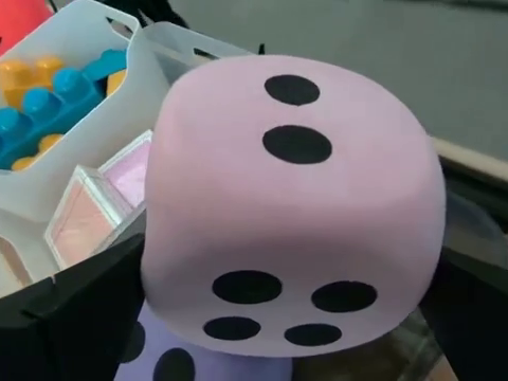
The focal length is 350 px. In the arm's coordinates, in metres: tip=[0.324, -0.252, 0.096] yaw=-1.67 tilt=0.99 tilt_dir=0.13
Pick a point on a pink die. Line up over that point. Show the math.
Pink die: pixel (295, 188)
Where the gripper would land: (281, 251)
Offset right in the image ~ 0.014 m
Offset up in the image ~ -0.008 m (measured parallel to the ground, though from here the point appears above the landing spot)
Image right, in the arm's axes = (cos(yaw), sin(yaw)) = (cos(-1.67), sin(-1.67)) = (-0.099, -0.995)
Image up, in the arm's axes = (-sin(yaw), cos(yaw)) = (0.995, -0.099)
Move = offset right * image right + offset up * image up = 0.014 * (-0.099, -0.995) + (-0.008) * (0.995, -0.099) = (-0.009, -0.013) m
Goal = tip + move = (0.324, -0.252) + (-0.009, -0.013) = (0.315, -0.265) m
Distance to move = sqrt((-0.009)**2 + (-0.013)**2) = 0.016 m
Lined up before the move (within 0.02 m)? 0.016 < 0.02, so yes
